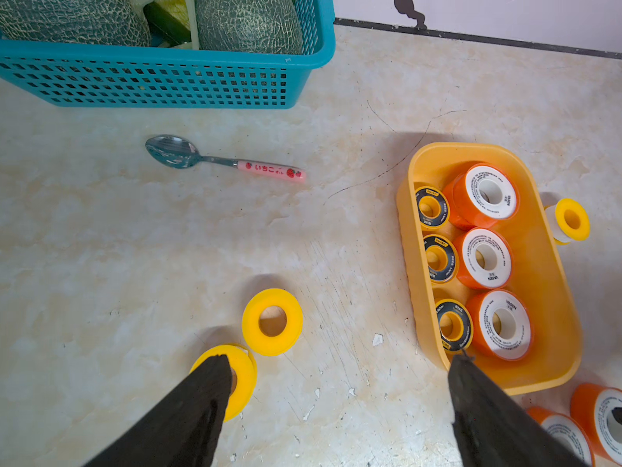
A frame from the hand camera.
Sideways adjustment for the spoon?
About 0.180 metres to the left.
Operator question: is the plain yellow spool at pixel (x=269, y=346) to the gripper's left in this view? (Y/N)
Y
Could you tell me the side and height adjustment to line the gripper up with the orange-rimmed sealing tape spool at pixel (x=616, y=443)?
Move 0.297 metres to the right and 0.228 metres down.
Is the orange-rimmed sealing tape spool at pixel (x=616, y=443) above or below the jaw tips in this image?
The orange-rimmed sealing tape spool at pixel (x=616, y=443) appears below the jaw tips in the image.
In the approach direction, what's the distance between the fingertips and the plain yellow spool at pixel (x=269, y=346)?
About 0.105 metres.
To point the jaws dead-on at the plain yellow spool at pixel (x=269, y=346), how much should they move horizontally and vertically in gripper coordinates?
Aligning the claw with the plain yellow spool at pixel (x=269, y=346) in gripper coordinates takes 0.058 metres to the left and 0.114 metres down.
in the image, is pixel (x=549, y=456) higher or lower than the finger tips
In the image, pixel (x=549, y=456) appears lower than the finger tips.
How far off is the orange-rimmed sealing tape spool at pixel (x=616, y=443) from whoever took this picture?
Looks like 0.273 metres.
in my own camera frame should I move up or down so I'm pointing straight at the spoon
Up, toward the spoon.
